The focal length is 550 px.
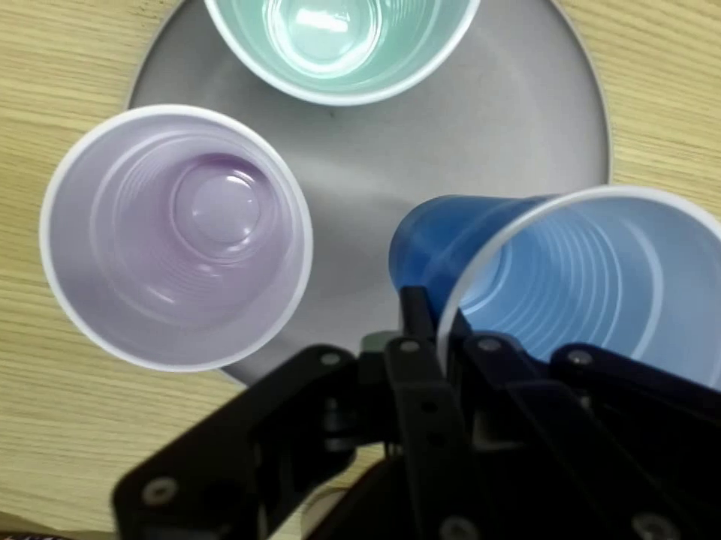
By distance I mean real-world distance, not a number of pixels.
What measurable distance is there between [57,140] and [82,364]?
0.420 ft

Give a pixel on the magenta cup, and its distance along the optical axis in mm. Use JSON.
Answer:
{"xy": [175, 232], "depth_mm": 295}

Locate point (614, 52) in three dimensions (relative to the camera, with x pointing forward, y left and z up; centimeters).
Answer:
(31.6, -14.0, 12.1)

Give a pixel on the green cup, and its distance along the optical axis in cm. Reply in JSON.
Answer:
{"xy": [333, 53], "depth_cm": 29.2}

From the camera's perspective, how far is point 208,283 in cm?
27.7

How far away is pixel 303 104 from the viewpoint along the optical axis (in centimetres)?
29.7

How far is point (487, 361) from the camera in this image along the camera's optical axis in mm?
124

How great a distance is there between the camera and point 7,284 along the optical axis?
29.7cm

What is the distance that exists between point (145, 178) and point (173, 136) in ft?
0.125

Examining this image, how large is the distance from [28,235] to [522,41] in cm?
29.1

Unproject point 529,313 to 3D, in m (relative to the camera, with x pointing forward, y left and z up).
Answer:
(0.233, -0.069, -0.018)

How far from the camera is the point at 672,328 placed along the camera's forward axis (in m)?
0.180

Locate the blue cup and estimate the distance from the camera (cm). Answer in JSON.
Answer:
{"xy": [618, 277], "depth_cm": 19.6}

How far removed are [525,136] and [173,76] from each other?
196 millimetres

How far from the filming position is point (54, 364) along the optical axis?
310 millimetres

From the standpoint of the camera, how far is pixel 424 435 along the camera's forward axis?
0.091m

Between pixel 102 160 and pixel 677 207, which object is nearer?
pixel 677 207

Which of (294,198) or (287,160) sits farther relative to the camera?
(287,160)

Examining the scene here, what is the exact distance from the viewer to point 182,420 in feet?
1.078

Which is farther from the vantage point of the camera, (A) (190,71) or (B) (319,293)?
(B) (319,293)
